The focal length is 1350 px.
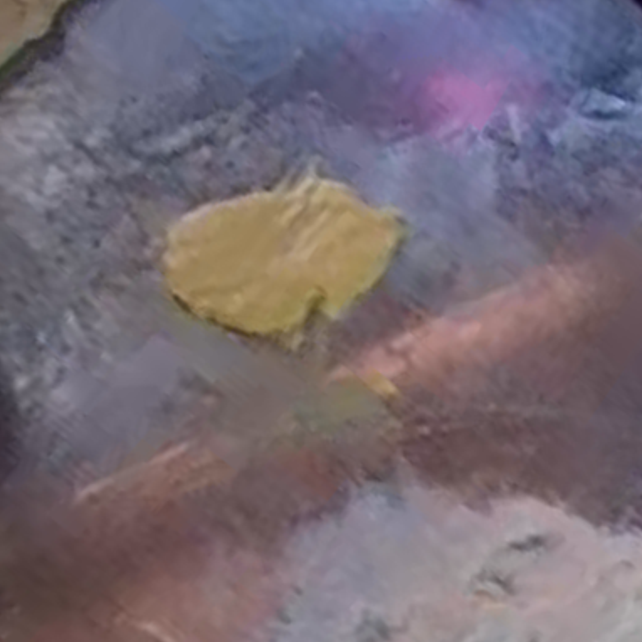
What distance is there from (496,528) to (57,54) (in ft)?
1.44

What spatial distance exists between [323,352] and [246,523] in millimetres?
111

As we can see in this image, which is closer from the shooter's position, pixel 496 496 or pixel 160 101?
pixel 496 496

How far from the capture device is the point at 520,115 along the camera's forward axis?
822mm

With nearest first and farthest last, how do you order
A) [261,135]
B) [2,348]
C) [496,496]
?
1. [496,496]
2. [2,348]
3. [261,135]

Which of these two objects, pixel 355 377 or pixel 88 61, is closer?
pixel 355 377

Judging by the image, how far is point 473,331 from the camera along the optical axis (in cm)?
73.2

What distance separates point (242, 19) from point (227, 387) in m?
0.28

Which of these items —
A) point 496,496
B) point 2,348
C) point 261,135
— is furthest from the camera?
point 261,135

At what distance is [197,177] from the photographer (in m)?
0.81

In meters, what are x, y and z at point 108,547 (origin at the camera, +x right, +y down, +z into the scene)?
(-0.104, 0.111, 0.662)

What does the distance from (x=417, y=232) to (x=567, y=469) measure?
172 mm

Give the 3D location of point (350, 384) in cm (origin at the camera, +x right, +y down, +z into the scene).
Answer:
(1.6, 3.3, 71.5)

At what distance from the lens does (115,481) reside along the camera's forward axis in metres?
0.69

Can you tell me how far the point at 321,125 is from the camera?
83.6 centimetres

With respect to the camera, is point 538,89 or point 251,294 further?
point 538,89

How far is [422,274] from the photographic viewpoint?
75.7 cm

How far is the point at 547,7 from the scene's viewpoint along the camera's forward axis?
0.88 meters

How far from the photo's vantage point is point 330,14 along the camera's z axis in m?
0.89

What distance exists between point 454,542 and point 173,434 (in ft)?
0.51

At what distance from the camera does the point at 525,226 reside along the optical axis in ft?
2.55

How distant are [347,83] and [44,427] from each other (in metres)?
0.29

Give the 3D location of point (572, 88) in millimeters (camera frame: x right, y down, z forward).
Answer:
(154, -142, 832)
